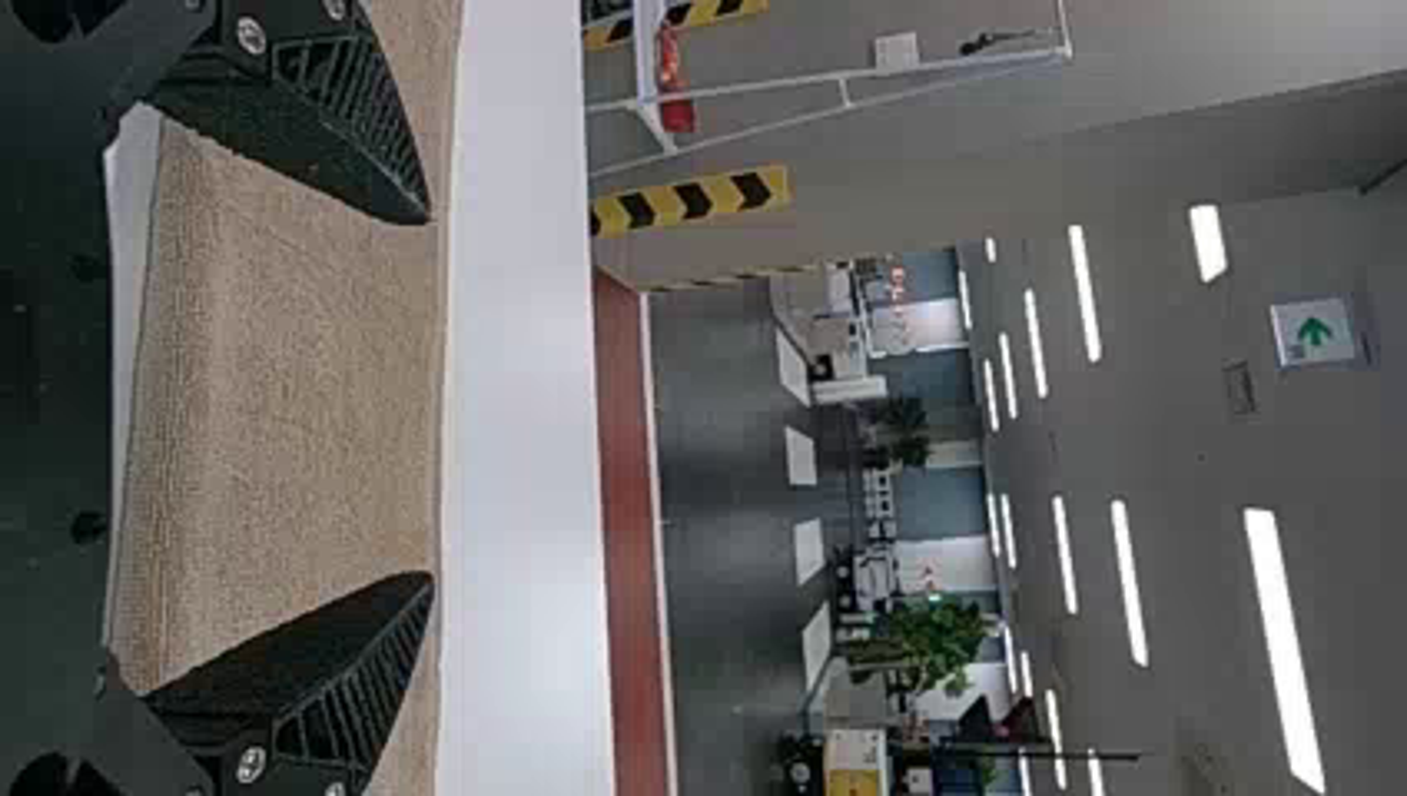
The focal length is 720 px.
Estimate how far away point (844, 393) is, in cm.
901.7
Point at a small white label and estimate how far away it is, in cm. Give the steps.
Location: (1315, 339)
Endpoints: (1310, 304), (1319, 363)
Apparent size = √((1319 − 1310)² + (363 − 304)²) = 60 px
True size ≈ 21.6 cm
Distance from the camera = focal length × true size / apparent size = 720 × 21.6 / 60 = 259.2 cm
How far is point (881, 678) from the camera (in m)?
8.399
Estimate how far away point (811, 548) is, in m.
7.433
